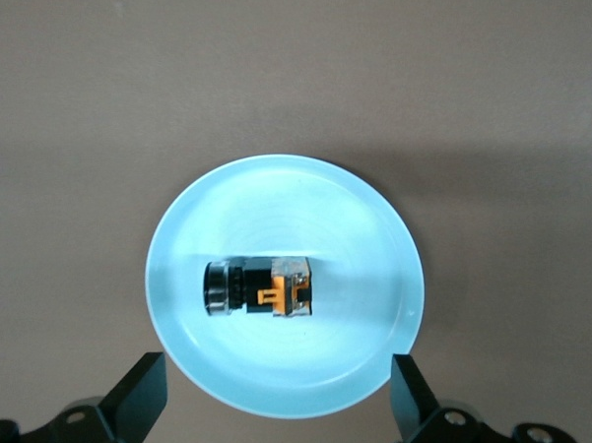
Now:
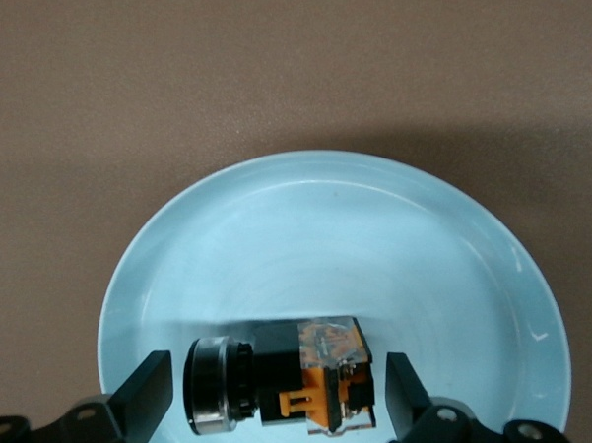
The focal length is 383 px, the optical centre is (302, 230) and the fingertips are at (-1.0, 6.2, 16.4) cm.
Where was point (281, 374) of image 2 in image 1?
[260, 279]
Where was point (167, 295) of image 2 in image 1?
[190, 237]
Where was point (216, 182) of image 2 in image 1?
[228, 169]
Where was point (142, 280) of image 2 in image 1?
[176, 226]
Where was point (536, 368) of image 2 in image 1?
[410, 297]
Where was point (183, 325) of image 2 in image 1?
[199, 256]
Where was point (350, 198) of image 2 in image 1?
[309, 184]
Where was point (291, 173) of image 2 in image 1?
[274, 166]
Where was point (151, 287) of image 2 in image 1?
[180, 232]
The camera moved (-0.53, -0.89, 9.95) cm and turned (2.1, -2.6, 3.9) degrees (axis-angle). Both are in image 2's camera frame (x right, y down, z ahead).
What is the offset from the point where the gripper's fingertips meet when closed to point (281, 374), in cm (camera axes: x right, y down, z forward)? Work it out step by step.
Same point in image 1: (260, 279)
Lens distortion: small
With the camera's turn undone = (260, 279) rotated by (-2.1, 2.6, -3.9) degrees = (281, 295)
Parallax in y = 295 − 374 = -79 px
Pixels from centre = 295 − 230 = 65 px
Depth = (focal length × move down − pixels from centre × move ahead) ÷ parallax = (383 × (-0.89) − 65 × 9.95) ÷ (-79) = (-340.87 − 646.75) ÷ (-79) = -987.62 ÷ (-79) = 12.5 cm
Right of the camera = (x − centre x) × depth ÷ focal length = (281 − 302) × 12.5 ÷ 383 = -0.7 cm
Down from the camera = (y − centre y) × depth ÷ focal length = (374 − 230) × 12.5 ÷ 383 = 4.7 cm
Offset = (right, down, depth) − fingertips = (-0.7, 4.7, 12.5) − (-1.0, 6.2, 16.4) = (0.3, -1.5, -3.9) cm
Would the fingertips close on that exact spot? no
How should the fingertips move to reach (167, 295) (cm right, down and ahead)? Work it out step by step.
Same point in image 1: (190, 237)
Lens distortion: small
With the camera's turn undone = (190, 237) rotated by (-2.1, 2.6, -3.9) degrees = (210, 258)
Parallax in x = 210 − 167 = 43 px
Pixels from centre = 210 − 302 = -92 px
Depth = (focal length × move right − pixels from centre × move ahead) ÷ parallax = (383 × (-0.53) − (-92) × 9.95) ÷ 43 = (-202.99 − (-915.4)) ÷ 43 = 712.41 ÷ 43 = 16.6 cm
Right of the camera = (x − centre x) × depth ÷ focal length = (167 − 302) × 16.6 ÷ 383 = -5.9 cm
Down from the camera = (y − centre y) × depth ÷ focal length = (295 − 230) × 16.6 ÷ 383 = 2.8 cm
Offset = (right, down, depth) − fingertips = (-5.9, 2.8, 16.6) − (-1.0, 6.2, 16.4) = (-4.9, -3.4, 0.2) cm
Would the fingertips close on that exact spot? no
